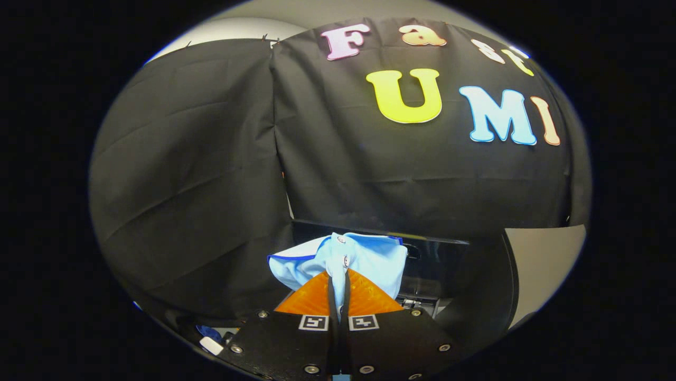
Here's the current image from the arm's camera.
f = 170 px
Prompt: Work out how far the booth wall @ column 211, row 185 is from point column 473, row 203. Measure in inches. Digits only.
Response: 45.8

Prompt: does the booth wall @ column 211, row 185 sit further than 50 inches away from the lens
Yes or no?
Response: no

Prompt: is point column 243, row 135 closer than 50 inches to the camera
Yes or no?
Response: yes

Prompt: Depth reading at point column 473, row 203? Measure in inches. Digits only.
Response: 25.3

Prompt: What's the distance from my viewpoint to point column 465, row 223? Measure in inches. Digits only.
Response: 27.2

